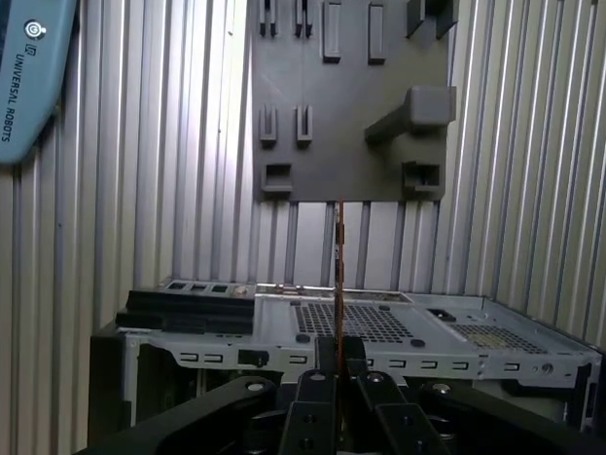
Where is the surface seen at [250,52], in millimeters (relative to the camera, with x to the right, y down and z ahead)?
(-53, -176, 388)

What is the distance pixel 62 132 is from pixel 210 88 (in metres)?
0.15

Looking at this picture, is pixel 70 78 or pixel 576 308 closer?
pixel 70 78

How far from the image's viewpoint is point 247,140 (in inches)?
15.60

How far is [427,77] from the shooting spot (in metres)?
0.40

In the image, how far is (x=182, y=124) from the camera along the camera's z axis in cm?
38.9

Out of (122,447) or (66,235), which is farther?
(66,235)

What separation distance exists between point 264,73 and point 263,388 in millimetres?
343

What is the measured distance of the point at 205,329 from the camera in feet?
0.83

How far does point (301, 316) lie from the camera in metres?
0.31

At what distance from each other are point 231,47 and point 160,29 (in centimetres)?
7.0

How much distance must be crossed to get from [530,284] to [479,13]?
30.6 cm

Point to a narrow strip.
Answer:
(341, 268)

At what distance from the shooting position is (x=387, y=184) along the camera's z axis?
40.8 centimetres

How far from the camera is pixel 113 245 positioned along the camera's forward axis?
392 mm

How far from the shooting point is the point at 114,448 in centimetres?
7.9

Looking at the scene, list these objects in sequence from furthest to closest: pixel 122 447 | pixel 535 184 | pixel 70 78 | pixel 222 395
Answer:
pixel 535 184, pixel 70 78, pixel 222 395, pixel 122 447

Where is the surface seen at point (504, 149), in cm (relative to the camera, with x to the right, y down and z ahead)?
(22.3, -8.6, 42.2)
